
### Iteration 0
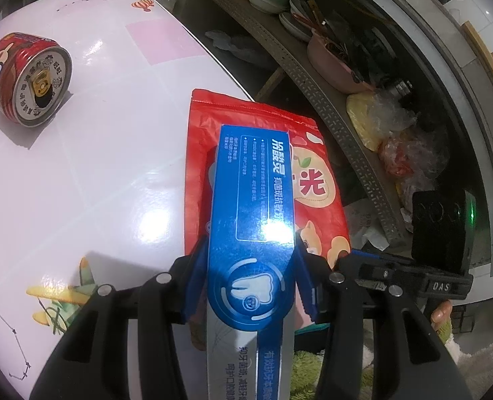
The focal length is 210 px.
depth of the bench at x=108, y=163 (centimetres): 11.5

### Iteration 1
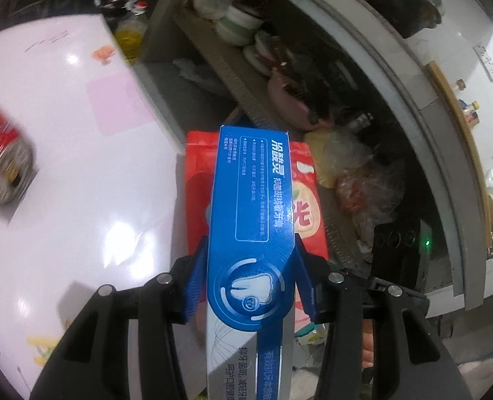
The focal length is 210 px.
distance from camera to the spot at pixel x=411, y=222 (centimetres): 18.9
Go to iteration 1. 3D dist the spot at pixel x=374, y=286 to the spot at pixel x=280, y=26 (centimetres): 118.1
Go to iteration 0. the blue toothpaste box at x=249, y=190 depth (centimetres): 12.0
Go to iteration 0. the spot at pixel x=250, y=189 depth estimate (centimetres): 12.0
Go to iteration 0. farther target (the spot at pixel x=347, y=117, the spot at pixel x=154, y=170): spot at pixel x=347, y=117
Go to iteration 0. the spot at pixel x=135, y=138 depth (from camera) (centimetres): 12.8
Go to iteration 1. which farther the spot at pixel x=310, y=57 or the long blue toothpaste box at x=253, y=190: spot at pixel x=310, y=57
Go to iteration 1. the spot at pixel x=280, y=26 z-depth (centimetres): 77.7
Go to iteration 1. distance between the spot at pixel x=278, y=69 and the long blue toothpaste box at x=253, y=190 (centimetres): 52.7
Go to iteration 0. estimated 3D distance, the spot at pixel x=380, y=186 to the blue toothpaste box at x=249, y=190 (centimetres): 52.0
